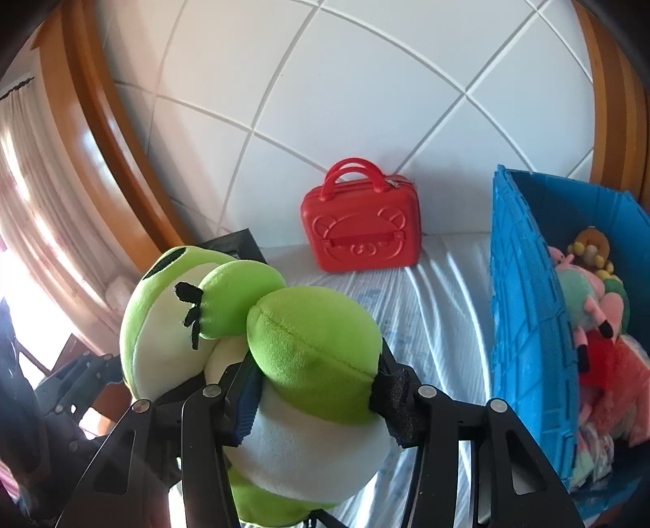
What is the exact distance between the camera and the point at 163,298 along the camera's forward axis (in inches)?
4.33

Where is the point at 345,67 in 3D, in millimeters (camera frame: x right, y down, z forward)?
(52, -520, 475)

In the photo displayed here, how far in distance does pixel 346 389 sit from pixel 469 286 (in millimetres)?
604

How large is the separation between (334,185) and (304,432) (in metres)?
0.611

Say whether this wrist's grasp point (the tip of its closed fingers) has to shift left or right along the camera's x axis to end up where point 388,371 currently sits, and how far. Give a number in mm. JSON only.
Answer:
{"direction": "right", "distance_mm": 23}

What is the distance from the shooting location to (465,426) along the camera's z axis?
2.47 inches

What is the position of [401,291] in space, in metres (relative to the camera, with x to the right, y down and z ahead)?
(0.197, 0.043, 0.623)

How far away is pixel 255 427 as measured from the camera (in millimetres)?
91

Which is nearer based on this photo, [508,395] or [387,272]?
[508,395]

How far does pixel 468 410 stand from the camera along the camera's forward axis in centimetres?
6.9

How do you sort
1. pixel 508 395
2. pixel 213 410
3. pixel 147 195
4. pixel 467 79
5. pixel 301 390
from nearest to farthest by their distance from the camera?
1. pixel 213 410
2. pixel 301 390
3. pixel 508 395
4. pixel 467 79
5. pixel 147 195

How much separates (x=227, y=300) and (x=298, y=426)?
6.2cm

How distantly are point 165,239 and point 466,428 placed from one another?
1.095 meters

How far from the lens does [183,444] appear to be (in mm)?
51

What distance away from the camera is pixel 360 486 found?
8.8 cm

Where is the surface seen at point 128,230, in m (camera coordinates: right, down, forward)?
(-0.840, -0.193, 0.832)

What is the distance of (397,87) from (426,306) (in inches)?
21.73

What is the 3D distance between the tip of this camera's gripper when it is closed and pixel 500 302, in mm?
370

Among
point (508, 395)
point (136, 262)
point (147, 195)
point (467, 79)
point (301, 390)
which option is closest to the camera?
point (301, 390)

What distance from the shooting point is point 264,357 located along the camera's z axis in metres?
0.093

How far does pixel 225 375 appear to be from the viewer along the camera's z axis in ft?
0.291

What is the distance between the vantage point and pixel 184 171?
2.531ft

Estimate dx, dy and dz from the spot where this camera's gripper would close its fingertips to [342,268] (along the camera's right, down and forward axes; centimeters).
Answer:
(4.8, -5.4, 56.8)

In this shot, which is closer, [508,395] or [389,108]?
[508,395]

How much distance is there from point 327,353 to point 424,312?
0.527 m

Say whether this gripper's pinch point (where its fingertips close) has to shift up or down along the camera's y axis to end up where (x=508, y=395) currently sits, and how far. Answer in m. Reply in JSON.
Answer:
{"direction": "down", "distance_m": 0.114}

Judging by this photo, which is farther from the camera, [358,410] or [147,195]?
[147,195]
